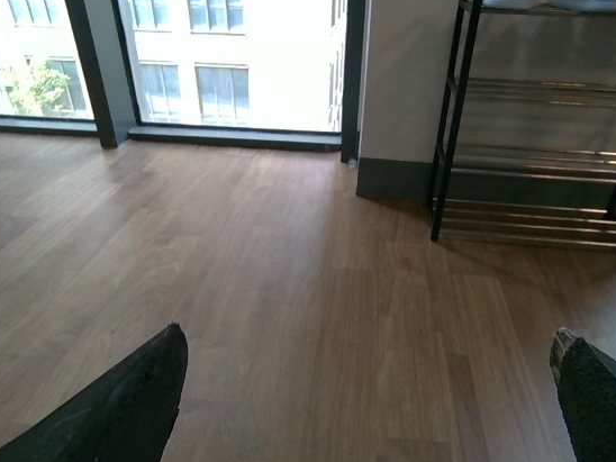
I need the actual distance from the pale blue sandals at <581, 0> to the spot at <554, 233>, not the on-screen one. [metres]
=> Roughly 0.512m
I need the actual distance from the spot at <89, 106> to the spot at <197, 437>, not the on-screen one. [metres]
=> Roughly 1.499m
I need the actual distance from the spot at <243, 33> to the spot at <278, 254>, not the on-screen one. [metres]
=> Roughly 0.905m
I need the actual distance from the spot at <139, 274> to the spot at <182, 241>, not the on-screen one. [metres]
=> Roughly 0.148m
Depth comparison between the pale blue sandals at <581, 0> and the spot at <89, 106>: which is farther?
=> The spot at <89, 106>
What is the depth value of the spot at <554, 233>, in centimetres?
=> Roughly 107.2cm
